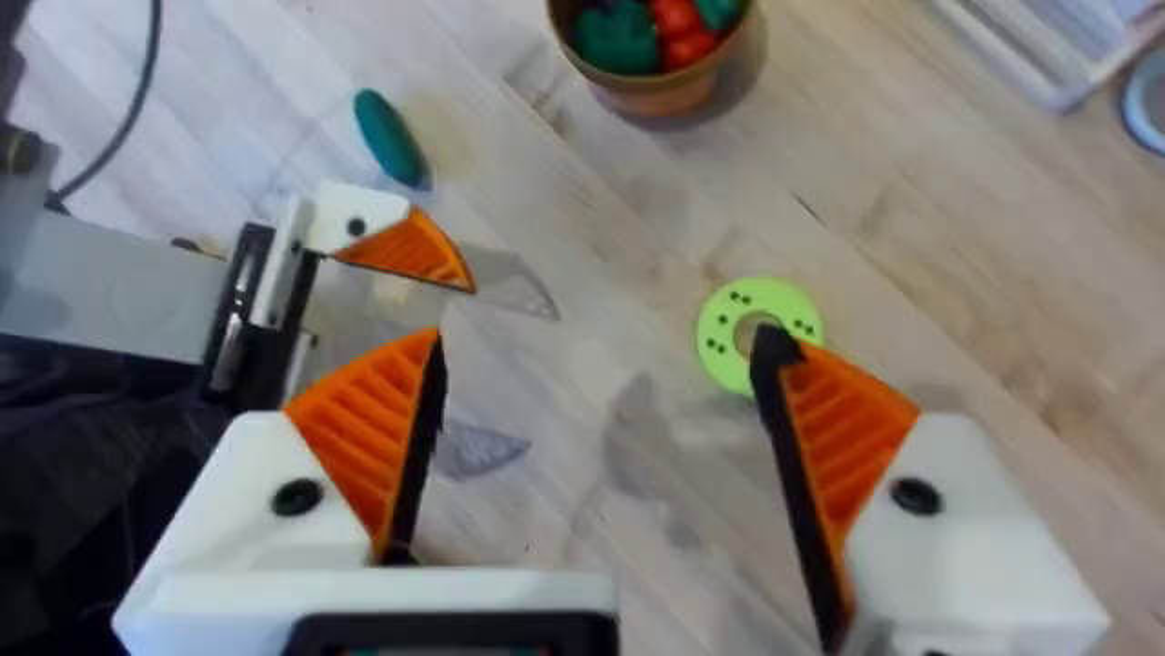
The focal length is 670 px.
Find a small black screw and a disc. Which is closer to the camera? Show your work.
Small black screw: at (297, 498), depth: about 16.5 cm
Disc: at (754, 301), depth: about 47.7 cm
Compare the depths: 16.5 < 47.7
Answer: small black screw
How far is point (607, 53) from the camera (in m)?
0.462
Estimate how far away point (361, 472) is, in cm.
17.4
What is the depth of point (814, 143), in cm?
49.7
